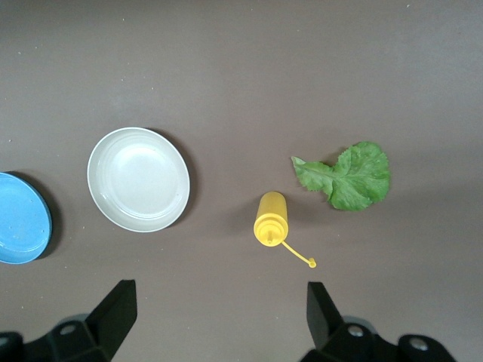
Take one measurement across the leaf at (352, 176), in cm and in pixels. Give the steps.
Real size ≈ 14.1 cm
Opposite edges: (306, 187), (389, 169)
Size in the image = √((389 - 306)² + (187 - 169)²) = 85 px
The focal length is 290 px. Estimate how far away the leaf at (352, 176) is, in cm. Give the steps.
Depth = focal length × real size / size in the image = 290 × 14.1 / 85 = 48.1 cm
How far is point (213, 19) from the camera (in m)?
0.479
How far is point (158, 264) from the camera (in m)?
0.594
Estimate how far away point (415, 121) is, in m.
0.474
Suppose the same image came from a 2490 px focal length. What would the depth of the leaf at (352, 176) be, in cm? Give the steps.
Depth = focal length × real size / size in the image = 2490 × 14.1 / 85 = 413.0 cm
